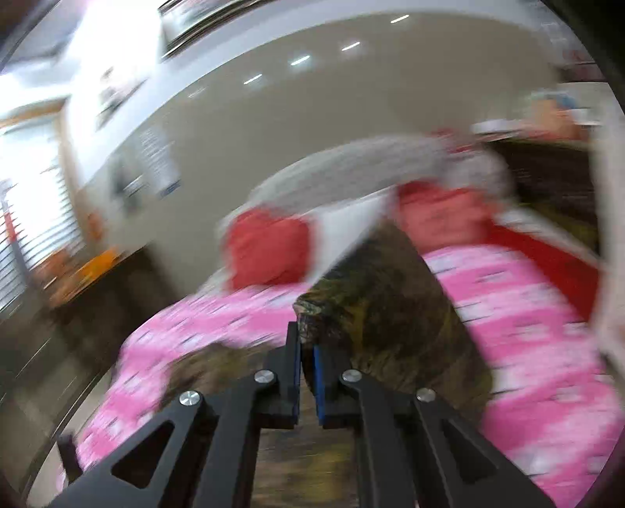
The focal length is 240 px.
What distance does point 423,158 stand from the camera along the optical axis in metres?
0.769

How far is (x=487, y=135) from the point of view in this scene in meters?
0.828

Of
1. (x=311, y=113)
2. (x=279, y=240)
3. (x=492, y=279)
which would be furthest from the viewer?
(x=311, y=113)

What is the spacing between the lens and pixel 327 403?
72mm

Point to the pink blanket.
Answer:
[527, 313]

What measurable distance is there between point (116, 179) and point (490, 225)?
2323 mm

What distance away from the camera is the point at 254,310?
54.0cm

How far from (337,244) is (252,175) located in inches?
27.76

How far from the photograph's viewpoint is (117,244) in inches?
66.92

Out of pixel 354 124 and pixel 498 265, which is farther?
pixel 354 124

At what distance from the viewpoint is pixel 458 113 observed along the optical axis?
0.826 m

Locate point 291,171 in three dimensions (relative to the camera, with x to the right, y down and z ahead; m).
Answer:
(-0.057, -0.403, 0.980)

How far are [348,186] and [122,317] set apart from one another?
172.2 cm

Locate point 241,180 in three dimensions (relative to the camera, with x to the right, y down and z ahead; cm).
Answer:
(-34.9, -47.0, 124.1)

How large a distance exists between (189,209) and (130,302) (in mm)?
842

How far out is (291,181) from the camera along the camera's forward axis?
96.2cm

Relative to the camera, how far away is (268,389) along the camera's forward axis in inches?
2.99

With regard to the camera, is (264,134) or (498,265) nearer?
(498,265)
